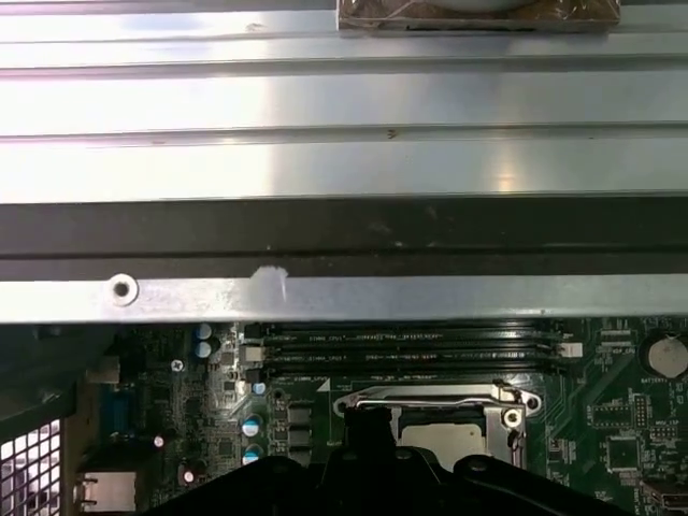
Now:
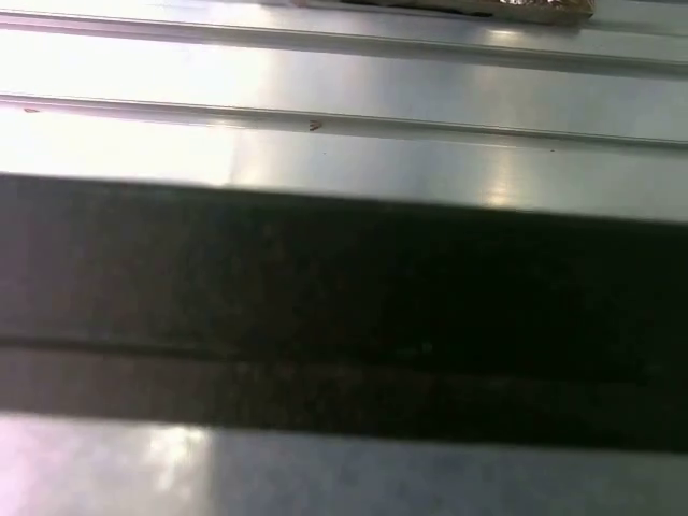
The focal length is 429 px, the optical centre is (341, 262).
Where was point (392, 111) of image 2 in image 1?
[457, 117]
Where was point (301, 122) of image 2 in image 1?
[381, 132]
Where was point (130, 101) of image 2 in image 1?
[244, 127]
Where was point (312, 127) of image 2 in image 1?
[390, 136]
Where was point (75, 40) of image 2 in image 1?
[195, 81]
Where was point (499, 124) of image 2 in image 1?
[545, 120]
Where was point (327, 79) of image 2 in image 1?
[401, 95]
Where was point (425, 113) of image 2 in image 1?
[484, 116]
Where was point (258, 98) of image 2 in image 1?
[347, 115]
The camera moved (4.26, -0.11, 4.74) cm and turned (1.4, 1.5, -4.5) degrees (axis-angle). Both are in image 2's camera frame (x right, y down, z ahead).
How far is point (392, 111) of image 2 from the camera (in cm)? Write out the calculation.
In image 1: (457, 117)
Lens distortion: small
Corrected for the turn = (457, 117) rotated by (-1.4, -1.5, 4.5) degrees = (455, 138)
Parallax in x = 455 - 392 = 63 px
Pixels from centre = 455 - 341 = 114 px
Depth = (focal length * move right - pixels from centre * move ahead) / parallax = (429 * 4.26 - 114 * 4.74) / 63 = (1827.54 - 540.36) / 63 = 1287.18 / 63 = 20.4 cm
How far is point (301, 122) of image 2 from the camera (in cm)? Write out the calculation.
In image 1: (381, 132)
Lens distortion: small
Corrected for the turn = (381, 132) rotated by (-1.4, -1.5, 4.5) degrees = (379, 147)
Parallax in x = 379 - 301 = 78 px
Pixels from centre = 379 - 341 = 38 px
Depth = (focal length * move right - pixels from centre * move ahead) / parallax = (429 * 4.26 - 38 * 4.74) / 78 = (1827.54 - 180.12) / 78 = 1647.42 / 78 = 21.1 cm
